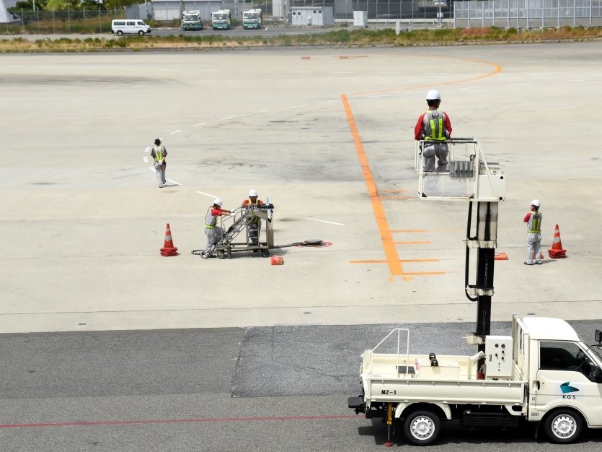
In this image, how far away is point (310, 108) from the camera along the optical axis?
155 ft

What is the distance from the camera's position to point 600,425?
13.0 metres

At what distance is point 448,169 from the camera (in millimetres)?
14056

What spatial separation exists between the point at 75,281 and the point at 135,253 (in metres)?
2.44

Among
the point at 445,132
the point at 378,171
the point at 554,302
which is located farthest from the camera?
the point at 378,171

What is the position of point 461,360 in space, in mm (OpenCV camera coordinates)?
(2445, 2054, 14174)

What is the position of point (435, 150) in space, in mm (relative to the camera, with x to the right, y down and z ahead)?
(2188, -1229, 15125)

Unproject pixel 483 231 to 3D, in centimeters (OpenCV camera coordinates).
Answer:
(260, 8, 1322)

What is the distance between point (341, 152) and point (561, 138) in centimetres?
923

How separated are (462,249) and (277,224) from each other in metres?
5.64

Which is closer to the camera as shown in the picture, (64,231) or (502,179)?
(502,179)

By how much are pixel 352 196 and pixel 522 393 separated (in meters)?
17.2

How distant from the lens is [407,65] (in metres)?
63.1

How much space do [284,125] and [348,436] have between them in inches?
1186

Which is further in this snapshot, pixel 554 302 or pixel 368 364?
pixel 554 302

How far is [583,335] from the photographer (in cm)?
1754

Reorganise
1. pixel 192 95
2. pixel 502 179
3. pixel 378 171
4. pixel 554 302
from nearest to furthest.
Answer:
pixel 502 179 < pixel 554 302 < pixel 378 171 < pixel 192 95

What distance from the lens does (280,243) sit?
24.8 metres

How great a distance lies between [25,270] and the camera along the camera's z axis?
907 inches

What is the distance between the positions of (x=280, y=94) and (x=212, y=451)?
4028 centimetres

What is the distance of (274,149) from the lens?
1482 inches

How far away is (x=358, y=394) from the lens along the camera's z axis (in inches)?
596

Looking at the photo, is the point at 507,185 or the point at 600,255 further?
the point at 507,185
